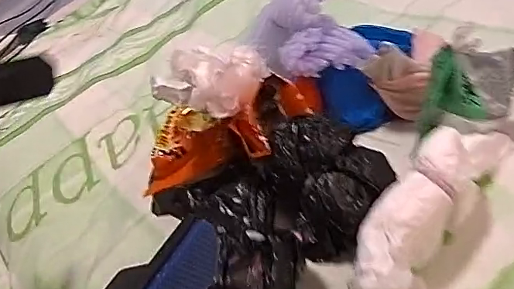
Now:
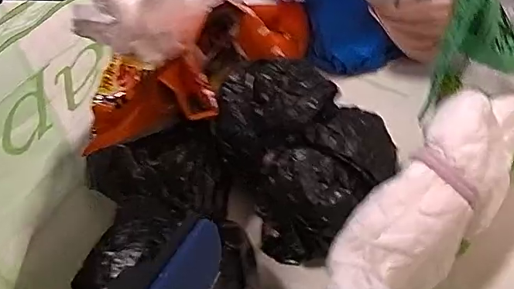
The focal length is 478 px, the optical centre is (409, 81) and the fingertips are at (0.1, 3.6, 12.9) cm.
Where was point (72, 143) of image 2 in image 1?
[122, 193]
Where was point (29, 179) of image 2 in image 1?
[81, 222]
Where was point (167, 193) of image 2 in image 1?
[228, 213]
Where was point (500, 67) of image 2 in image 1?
[466, 116]
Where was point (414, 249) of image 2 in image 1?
[415, 223]
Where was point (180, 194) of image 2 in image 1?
[240, 213]
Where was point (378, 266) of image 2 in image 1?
[392, 236]
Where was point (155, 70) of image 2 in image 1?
[214, 125]
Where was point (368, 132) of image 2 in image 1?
[377, 162]
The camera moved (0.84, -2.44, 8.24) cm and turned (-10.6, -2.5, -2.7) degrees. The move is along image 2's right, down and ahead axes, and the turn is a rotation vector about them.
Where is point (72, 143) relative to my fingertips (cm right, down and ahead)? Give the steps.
Match in image 1: (122, 193)
Lens distortion: too large to triangulate
Depth by eye ≈ 24.8 cm
Right of the camera ≈ -21.6 cm
Down from the camera ≈ 4.0 cm
Offset = (right, down, depth) - fingertips = (-21.6, 4.0, 24.8) - (0.1, 3.6, 12.9) = (-21.7, 0.4, 11.9) cm
Is that point where the fingertips would close? no
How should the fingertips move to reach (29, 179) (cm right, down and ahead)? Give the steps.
Match in image 1: (81, 222)
Lens distortion: too large to triangulate
Depth by eye ≈ 22.8 cm
Right of the camera ≈ -24.4 cm
Down from the camera ≈ 6.3 cm
Offset = (right, down, depth) - fingertips = (-24.4, 6.3, 22.8) - (0.1, 3.6, 12.9) = (-24.5, 2.7, 9.9) cm
Is that point where the fingertips would close? no
